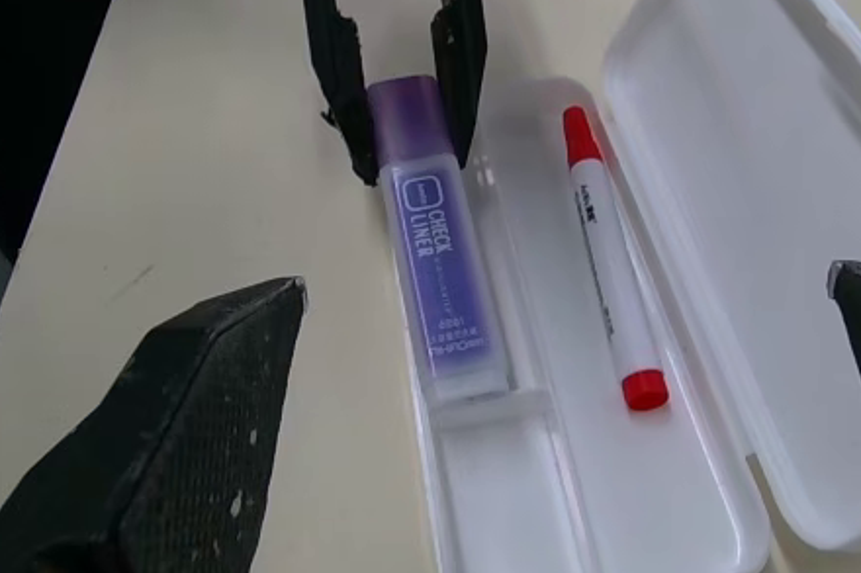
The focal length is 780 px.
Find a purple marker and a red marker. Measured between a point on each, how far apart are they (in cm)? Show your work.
Purple marker: pixel (456, 339), depth: about 22.8 cm
Red marker: pixel (634, 354), depth: about 24.1 cm
Difference across the image: about 5.5 cm
Depth difference = 24.1 - 22.8 = 1.3 cm
Straight-line distance = sqrt(difference across the image^2 + depth difference^2) = sqrt(5.5^2 + 1.3^2) = 5.7 cm
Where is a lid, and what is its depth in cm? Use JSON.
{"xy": [777, 153], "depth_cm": 22.5}
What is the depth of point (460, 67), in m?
0.25
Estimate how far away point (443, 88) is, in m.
0.27
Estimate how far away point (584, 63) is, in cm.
33.9
